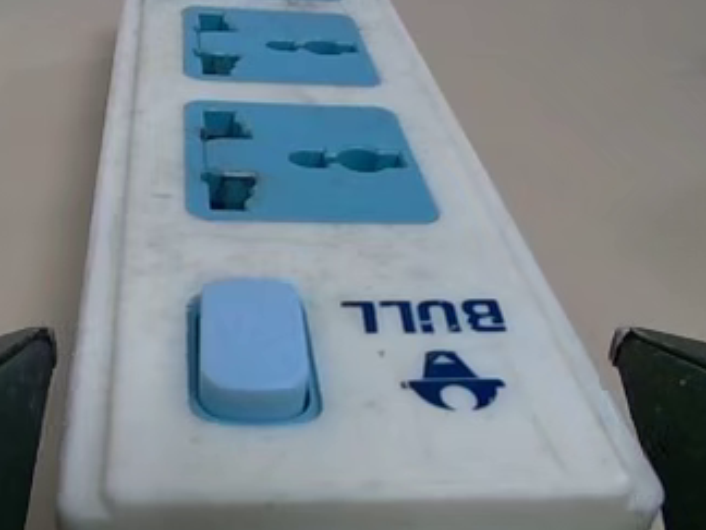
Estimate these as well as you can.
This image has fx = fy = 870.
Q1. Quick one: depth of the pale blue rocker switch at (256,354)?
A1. approximately 8.3 cm

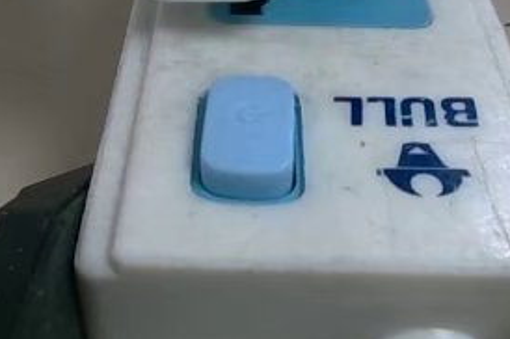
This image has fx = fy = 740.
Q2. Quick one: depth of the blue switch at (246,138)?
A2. approximately 8.5 cm

